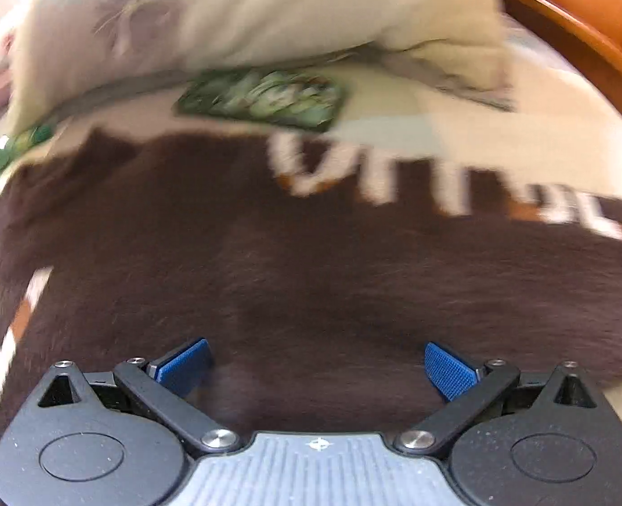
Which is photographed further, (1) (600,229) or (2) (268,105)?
(2) (268,105)

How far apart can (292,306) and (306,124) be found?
15.8 cm

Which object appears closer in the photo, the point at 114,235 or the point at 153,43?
the point at 114,235

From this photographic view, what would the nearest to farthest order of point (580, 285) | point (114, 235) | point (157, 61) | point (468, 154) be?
1. point (580, 285)
2. point (114, 235)
3. point (468, 154)
4. point (157, 61)

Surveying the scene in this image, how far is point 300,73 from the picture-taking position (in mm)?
283

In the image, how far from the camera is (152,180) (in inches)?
7.89

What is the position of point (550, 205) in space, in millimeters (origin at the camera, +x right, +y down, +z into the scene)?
(164, -33, 184)

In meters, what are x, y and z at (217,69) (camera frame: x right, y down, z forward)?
(-0.094, -0.182, 0.286)

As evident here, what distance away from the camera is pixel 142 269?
164 millimetres

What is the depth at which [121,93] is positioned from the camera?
309mm

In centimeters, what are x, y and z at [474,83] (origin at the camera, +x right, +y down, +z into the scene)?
(15.9, -16.7, 26.8)

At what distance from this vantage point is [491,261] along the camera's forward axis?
0.524 ft

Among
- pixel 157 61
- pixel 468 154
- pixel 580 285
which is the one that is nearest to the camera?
pixel 580 285

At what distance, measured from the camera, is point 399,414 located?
0.121 metres

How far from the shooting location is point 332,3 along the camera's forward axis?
0.227 m

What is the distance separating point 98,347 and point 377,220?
16.3 cm

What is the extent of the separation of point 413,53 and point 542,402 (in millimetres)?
313

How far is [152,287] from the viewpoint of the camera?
15.7cm

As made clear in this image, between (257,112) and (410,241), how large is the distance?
16.8cm

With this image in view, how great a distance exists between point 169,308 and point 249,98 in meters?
0.188

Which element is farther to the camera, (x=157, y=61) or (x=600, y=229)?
(x=157, y=61)

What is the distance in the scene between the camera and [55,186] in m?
0.214

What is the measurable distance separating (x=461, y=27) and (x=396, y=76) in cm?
8.7
